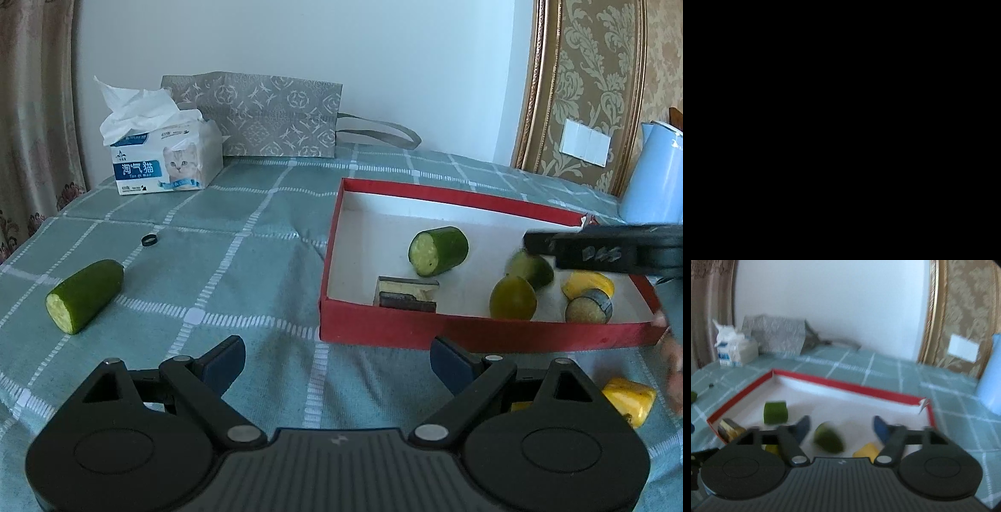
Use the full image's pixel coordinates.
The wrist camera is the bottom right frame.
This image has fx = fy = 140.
Compute the depth of point [776, 397] in camera coordinates. I need it in cm.
26.0
How far are point [816, 416] and point [731, 301] from each other, in cm?
115.6
Please determine how far apart point [900, 407] and point [776, 418] are. I need it in cm.
20.3
What's the range from the camera to point [816, 416], in cm?
22.6
